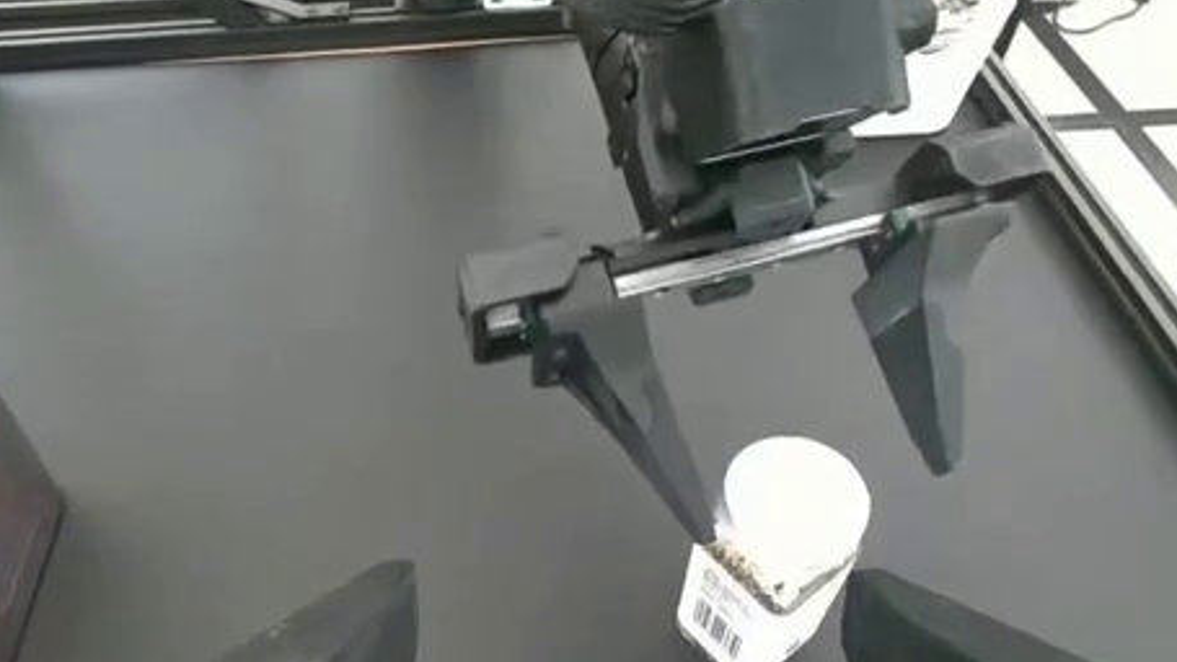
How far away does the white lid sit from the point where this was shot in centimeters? about 26.2 cm
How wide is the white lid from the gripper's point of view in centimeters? about 4.7 cm
